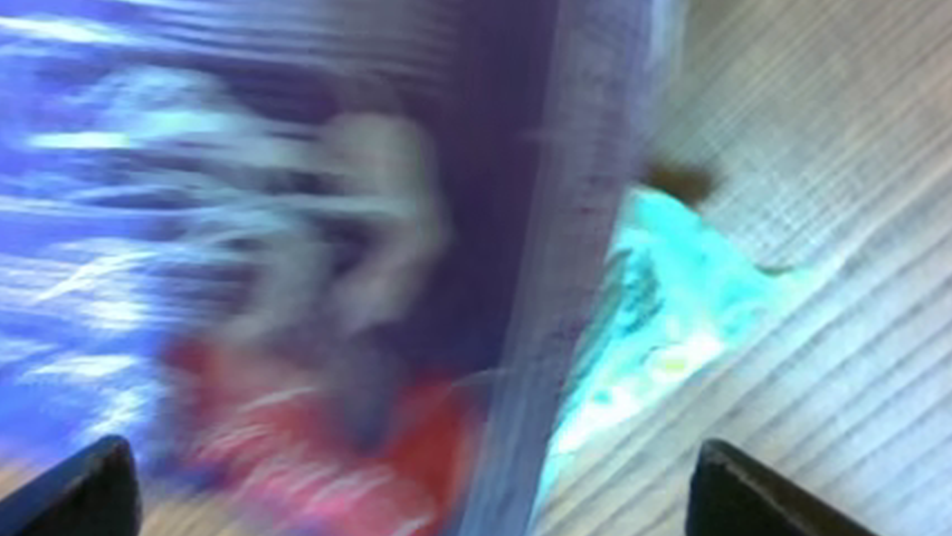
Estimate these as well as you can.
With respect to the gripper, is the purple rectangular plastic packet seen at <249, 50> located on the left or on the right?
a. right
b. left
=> b. left
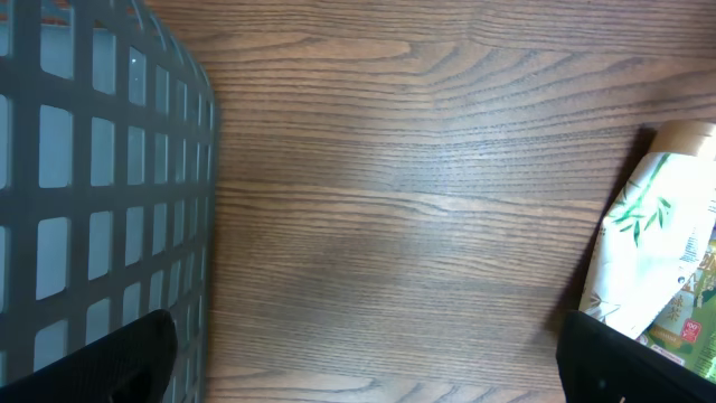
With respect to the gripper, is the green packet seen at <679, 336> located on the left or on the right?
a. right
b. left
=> a. right
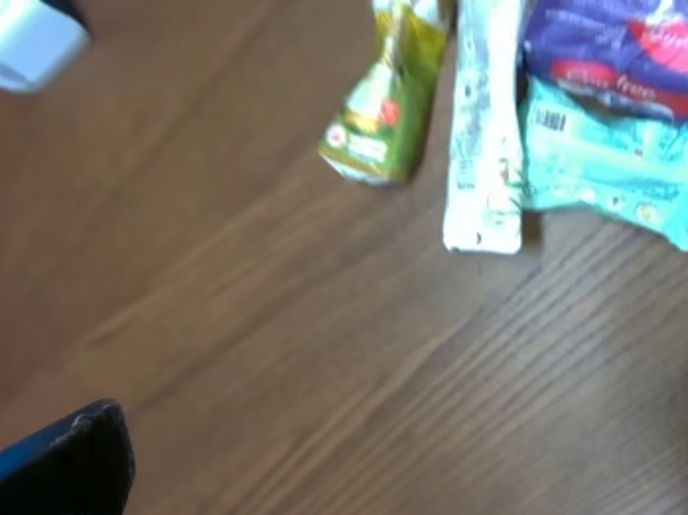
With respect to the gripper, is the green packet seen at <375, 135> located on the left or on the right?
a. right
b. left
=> b. left
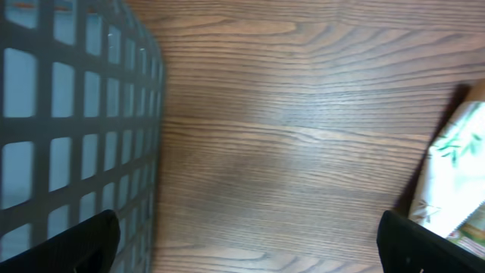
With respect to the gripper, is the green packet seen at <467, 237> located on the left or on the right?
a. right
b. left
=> a. right
